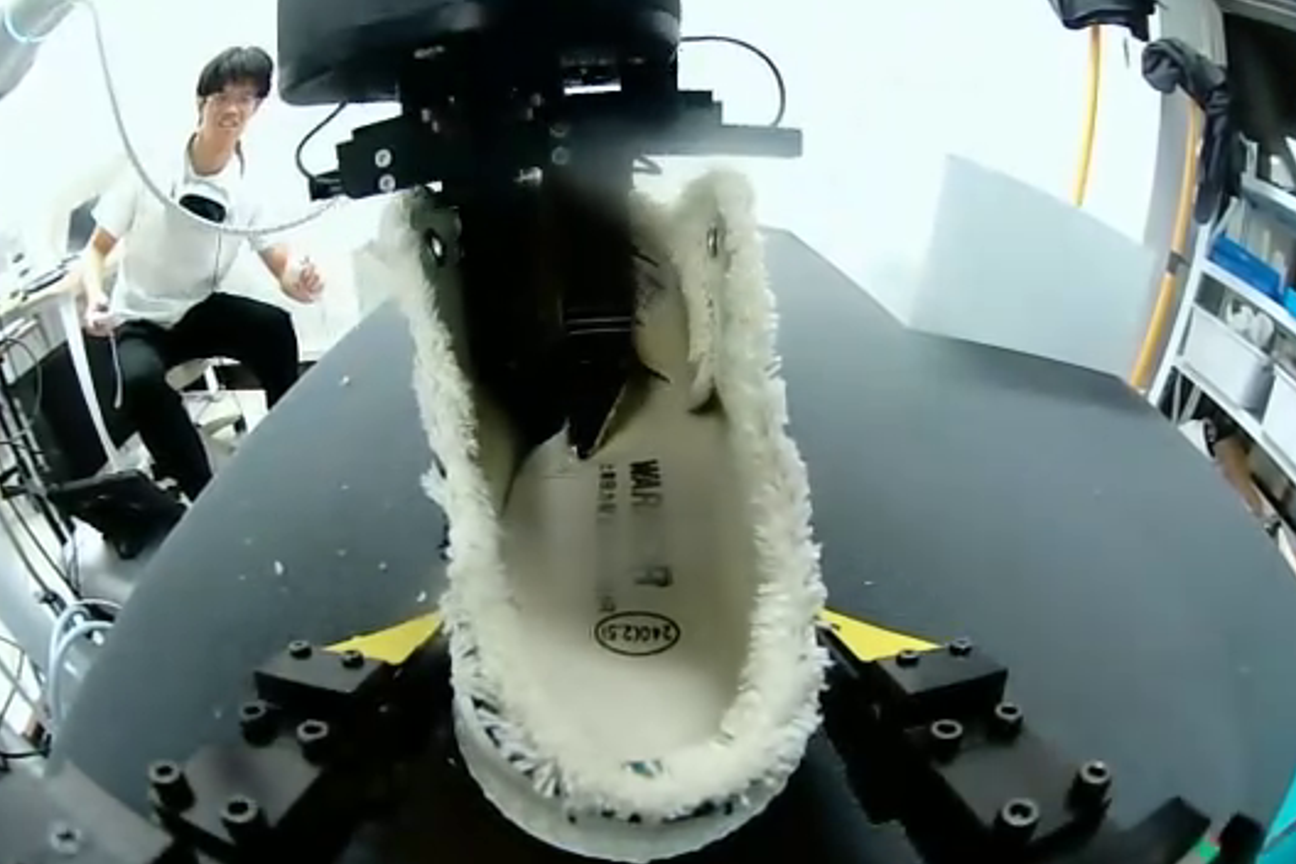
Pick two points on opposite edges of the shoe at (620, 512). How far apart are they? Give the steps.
Actual span ≈ 6.7 cm
Endpoints: (450, 540), (806, 483)
Span in pixels = √((806 - 450)² + (540 - 483)²) = 361 px
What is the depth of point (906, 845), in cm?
7.7
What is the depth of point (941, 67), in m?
0.628
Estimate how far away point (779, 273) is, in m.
0.441
